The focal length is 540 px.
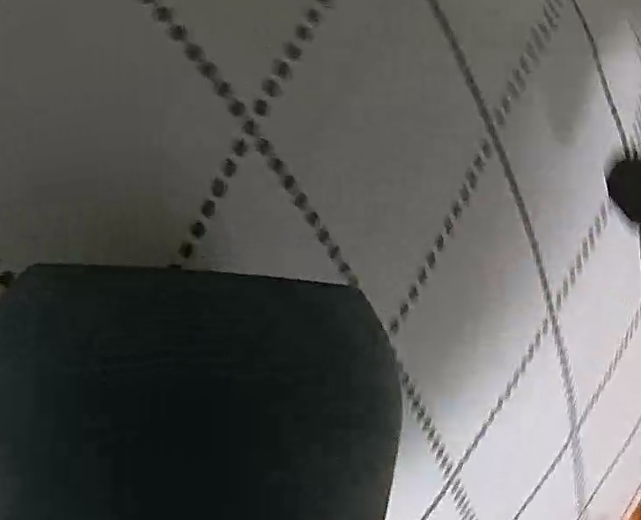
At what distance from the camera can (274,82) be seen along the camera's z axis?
0.303 feet

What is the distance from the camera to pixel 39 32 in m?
0.073

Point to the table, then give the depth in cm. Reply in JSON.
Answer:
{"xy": [167, 16], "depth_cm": 8.2}

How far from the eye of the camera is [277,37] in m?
0.091

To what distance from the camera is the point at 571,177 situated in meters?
0.133

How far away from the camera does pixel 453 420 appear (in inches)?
5.31

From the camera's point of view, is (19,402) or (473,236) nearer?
(19,402)

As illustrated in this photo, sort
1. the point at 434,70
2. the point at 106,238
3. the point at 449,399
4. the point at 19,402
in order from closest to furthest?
the point at 19,402 < the point at 106,238 < the point at 434,70 < the point at 449,399

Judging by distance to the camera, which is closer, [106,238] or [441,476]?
[106,238]

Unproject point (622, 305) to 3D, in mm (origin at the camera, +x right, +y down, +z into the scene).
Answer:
(101, 8, 160)

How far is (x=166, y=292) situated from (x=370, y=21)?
0.215 feet

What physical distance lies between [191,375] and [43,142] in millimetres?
45

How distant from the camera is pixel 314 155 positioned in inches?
3.91

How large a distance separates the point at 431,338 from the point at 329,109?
0.056 meters

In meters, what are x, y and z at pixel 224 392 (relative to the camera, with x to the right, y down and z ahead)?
(-0.012, 0.017, 0.067)

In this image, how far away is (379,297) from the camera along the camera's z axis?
11.4cm

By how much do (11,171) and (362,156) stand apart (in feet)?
0.204

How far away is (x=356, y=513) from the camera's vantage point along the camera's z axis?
0.074 metres
